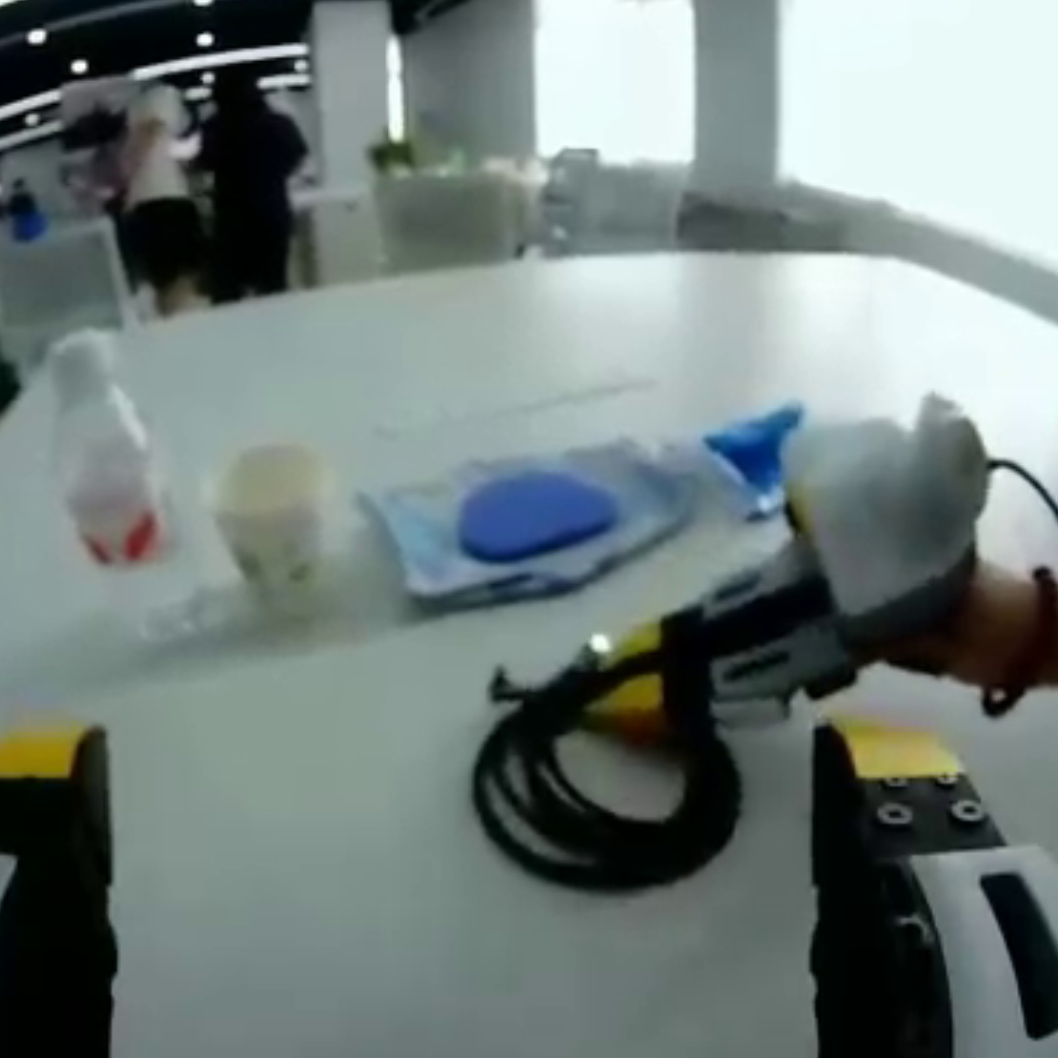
Question: Which way would a fan aimed from the plastic bottle located at x=104, y=450 at the paper cup push the air, right or left as seen by the camera?
Answer: right

Question: Which way should I push the plastic bottle located at x=104, y=450 to get it farther from the paper cup: left or right, from the camera's view?
Answer: left

